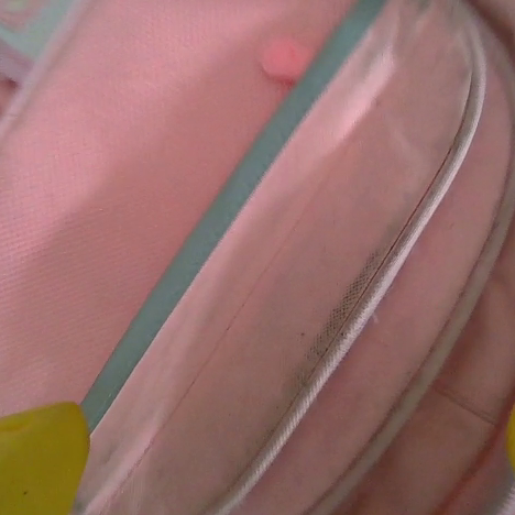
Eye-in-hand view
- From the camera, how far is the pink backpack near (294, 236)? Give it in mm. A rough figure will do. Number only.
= 144
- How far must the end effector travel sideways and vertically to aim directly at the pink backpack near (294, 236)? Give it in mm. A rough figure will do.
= left 1 / up 16
